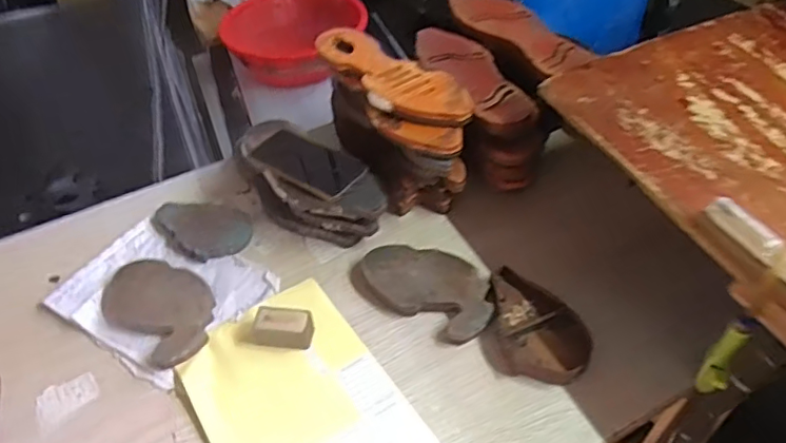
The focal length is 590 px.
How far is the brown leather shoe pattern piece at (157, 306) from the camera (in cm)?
75.6
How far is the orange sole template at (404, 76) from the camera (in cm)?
85.1
